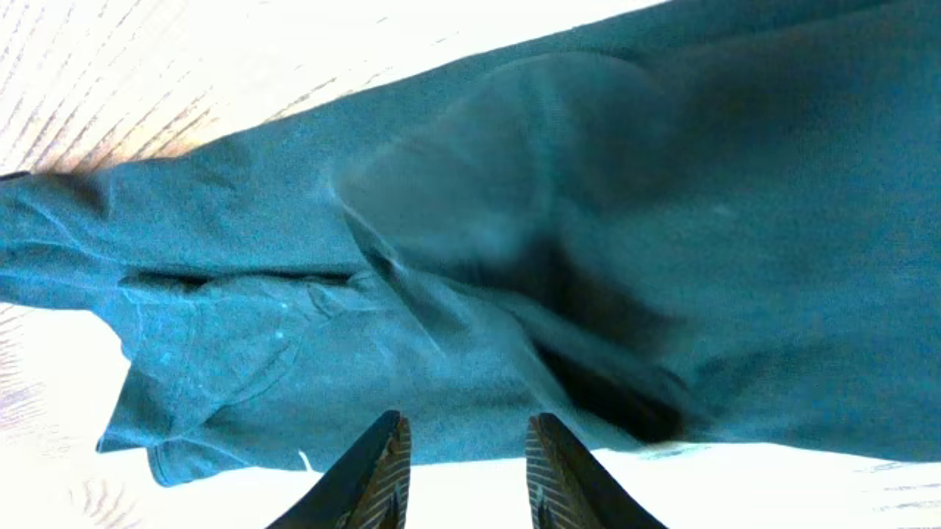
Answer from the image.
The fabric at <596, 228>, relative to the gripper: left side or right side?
right
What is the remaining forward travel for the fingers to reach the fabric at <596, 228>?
2.5in
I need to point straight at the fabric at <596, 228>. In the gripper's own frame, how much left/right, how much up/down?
1.5in right, 0.8in up
